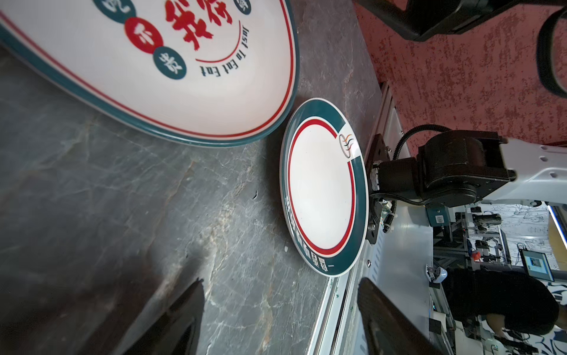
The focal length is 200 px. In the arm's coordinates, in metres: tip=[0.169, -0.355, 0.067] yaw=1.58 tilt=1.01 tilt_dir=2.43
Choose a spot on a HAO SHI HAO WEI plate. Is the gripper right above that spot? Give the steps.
HAO SHI HAO WEI plate: at (323, 186)
Where the gripper would land: (219, 270)
Gap right in the picture ≈ 0.125 m
Gap up in the picture ≈ 0.067 m
Picture right, in the arm's axes = (cos(yaw), sin(yaw)) = (cos(1.58), sin(1.58)) = (-0.009, 1.000)
Picture up, in the arm's axes = (-sin(yaw), cos(yaw)) = (-1.000, -0.009)
Move = gap right × picture right + gap up × picture up = 0.125 × (-0.009, 1.000) + 0.067 × (-1.000, -0.009) = (-0.068, 0.124) m
New position = tip + move = (0.169, -0.355) + (-0.068, 0.124) = (0.101, -0.231) m
Distance to move = √((-0.068)² + 0.124²) = 0.141 m
Lined up (within 0.02 m)? 0.141 ≥ 0.02, so no
